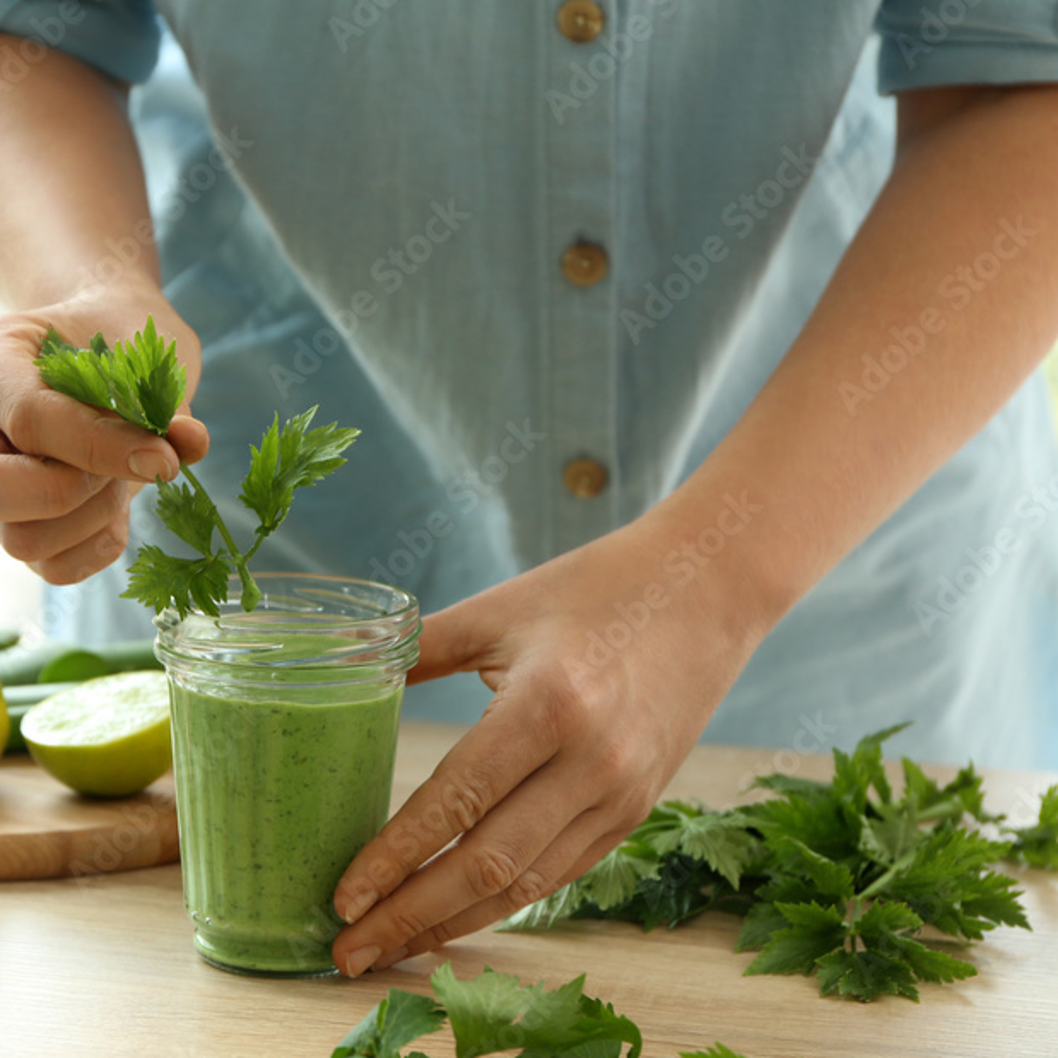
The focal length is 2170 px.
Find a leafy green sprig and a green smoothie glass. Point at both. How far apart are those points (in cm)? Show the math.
Leafy green sprig: at (187, 499), depth ≈ 64.4 cm
Green smoothie glass: at (282, 759), depth ≈ 65.1 cm
Gap across the image ≈ 8.3 cm
Depth gap = 65.1 - 64.4 = 0.7 cm
Distance = sqrt(gap across the image^2 + depth gap^2) = sqrt(8.3^2 + 0.7^2) = 8.3 cm
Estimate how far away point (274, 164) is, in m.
0.858
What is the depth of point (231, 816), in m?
0.660
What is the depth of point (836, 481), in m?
0.728
